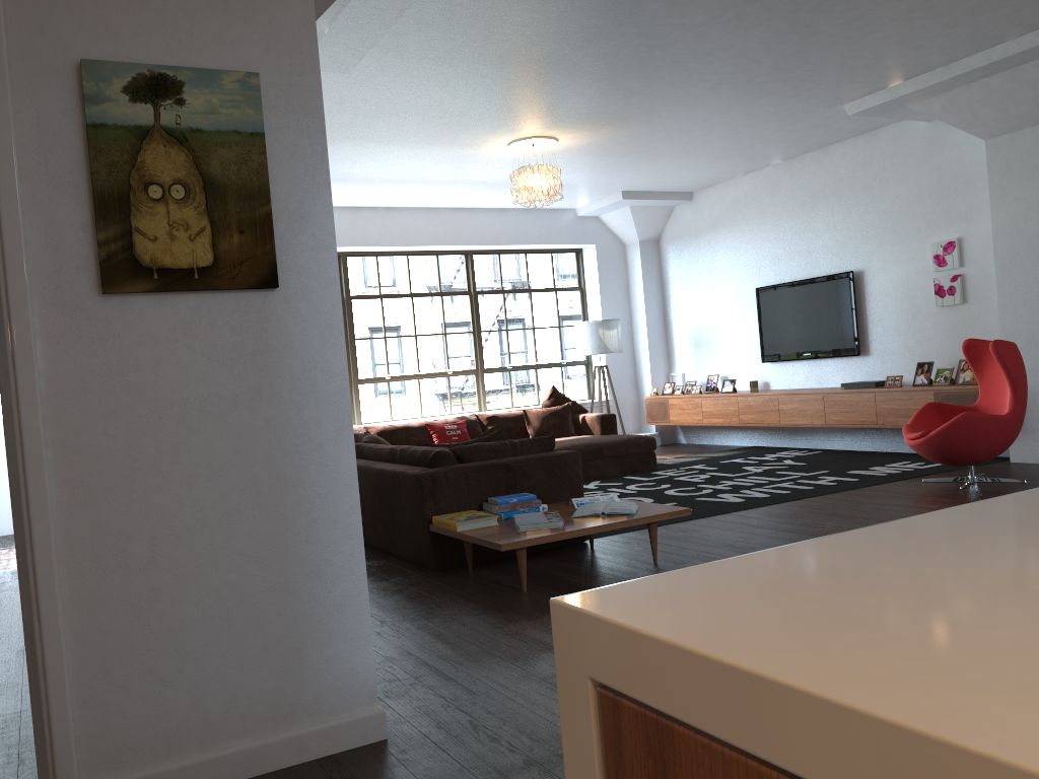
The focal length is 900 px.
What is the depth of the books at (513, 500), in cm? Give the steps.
Edge pixels: (487, 501), (536, 497)
Real span: about 27.0 cm
Span in pixels = sqrt((536 - 487)^2 + (501 - 497)^2) = 49 px
Depth = focal length * real span / span in pixels = 900 * 27.0 / 49 = 495.9 cm
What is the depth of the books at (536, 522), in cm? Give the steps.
Edge pixels: (514, 523), (562, 519)
Real span: about 24.4 cm
Span in pixels = sqrt((562 - 514)^2 + (523 - 519)^2) = 48 px
Depth = focal length * real span / span in pixels = 900 * 24.4 / 48 = 457.5 cm
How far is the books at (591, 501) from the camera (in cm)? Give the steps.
Edge pixels: (572, 503), (618, 495)
Real span: about 26.6 cm
Span in pixels = sqrt((618 - 572)^2 + (503 - 495)^2) = 47 px
Depth = focal length * real span / span in pixels = 900 * 26.6 / 47 = 509.4 cm
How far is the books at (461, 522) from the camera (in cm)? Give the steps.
Edge pixels: (433, 525), (497, 515)
Real span: about 33.6 cm
Span in pixels = sqrt((497 - 433)^2 + (525 - 515)^2) = 65 px
Depth = focal length * real span / span in pixels = 900 * 33.6 / 65 = 465.2 cm
